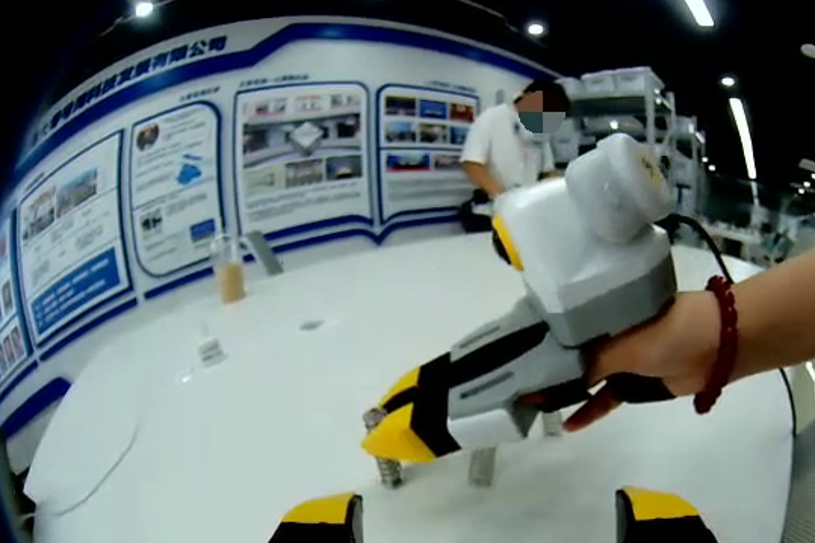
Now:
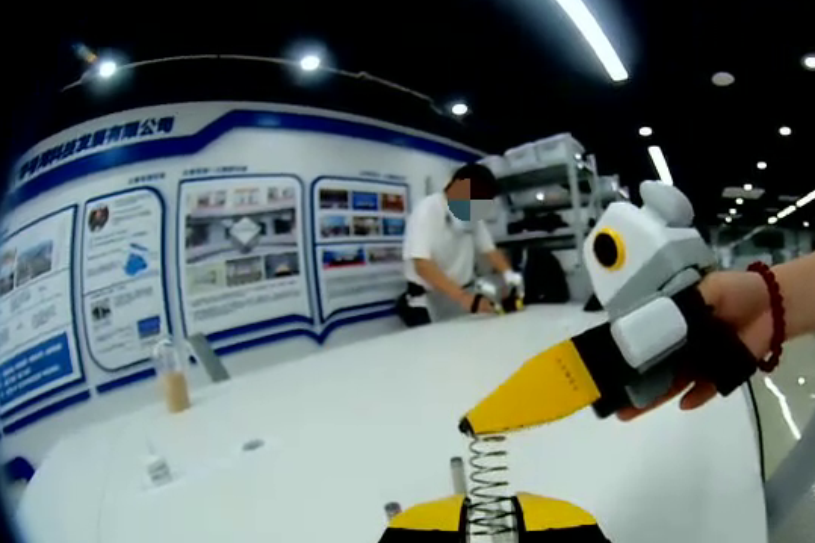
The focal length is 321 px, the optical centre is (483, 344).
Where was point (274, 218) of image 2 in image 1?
[337, 123]
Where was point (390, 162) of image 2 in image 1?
[461, 74]
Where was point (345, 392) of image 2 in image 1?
[405, 283]
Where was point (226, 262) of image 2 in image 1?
[285, 165]
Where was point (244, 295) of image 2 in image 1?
[303, 196]
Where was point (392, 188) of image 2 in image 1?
[461, 98]
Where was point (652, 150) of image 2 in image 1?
[733, 102]
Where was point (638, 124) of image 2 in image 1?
[722, 73]
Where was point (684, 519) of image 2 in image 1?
[716, 446]
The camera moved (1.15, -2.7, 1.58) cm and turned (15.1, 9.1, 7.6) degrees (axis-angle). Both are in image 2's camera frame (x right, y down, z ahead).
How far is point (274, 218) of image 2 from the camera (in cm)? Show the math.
Match in image 1: (337, 123)
Lens distortion: too large to triangulate
Depth: about 171.8 cm
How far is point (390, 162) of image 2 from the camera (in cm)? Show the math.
Match in image 1: (461, 74)
Lens distortion: too large to triangulate
Depth: about 242.2 cm
